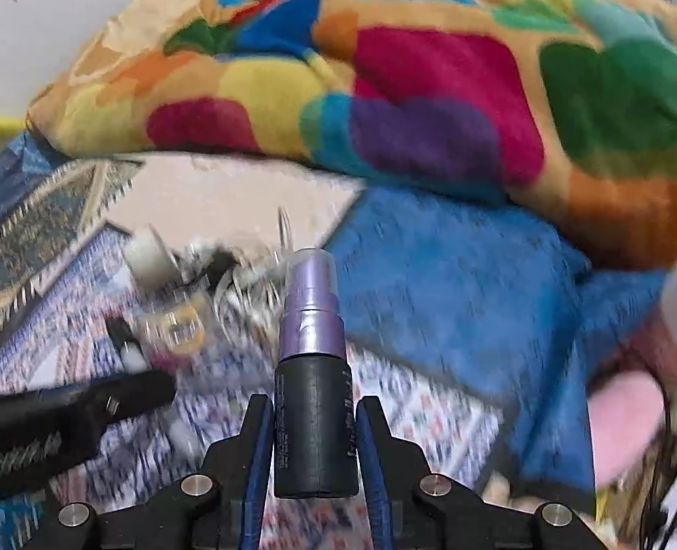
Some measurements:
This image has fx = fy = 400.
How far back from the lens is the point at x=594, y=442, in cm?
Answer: The camera is 20.8 centimeters from the point at x=594, y=442.
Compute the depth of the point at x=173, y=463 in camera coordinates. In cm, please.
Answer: I'd estimate 17.2 centimeters.
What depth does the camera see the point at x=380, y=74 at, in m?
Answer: The camera is 0.305 meters from the point at x=380, y=74.
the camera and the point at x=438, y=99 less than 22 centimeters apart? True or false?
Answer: False.
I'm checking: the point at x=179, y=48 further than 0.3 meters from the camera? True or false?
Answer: True.
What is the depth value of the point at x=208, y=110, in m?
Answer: About 0.363 meters from the camera.
